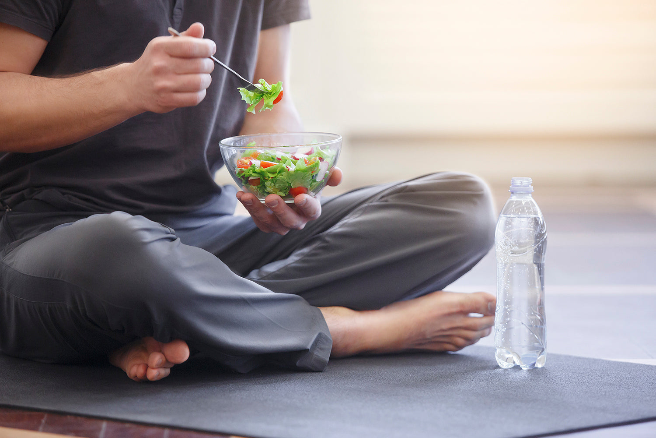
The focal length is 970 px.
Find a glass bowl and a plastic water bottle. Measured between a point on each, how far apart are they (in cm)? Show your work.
Glass bowl: pixel (280, 162), depth ~ 109.6 cm
Plastic water bottle: pixel (521, 281), depth ~ 121.0 cm
Gap in the image plane ~ 32.7 cm
Depth gap = 121.0 - 109.6 = 11.4 cm
Distance = sqrt(gap in the image plane**2 + depth gap**2) = sqrt(32.7**2 + 11.4**2) = 34.6 cm
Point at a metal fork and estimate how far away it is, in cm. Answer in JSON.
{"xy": [240, 77], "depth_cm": 109.5}
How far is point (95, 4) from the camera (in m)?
1.137
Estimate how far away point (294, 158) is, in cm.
111.0
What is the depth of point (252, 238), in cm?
124.7
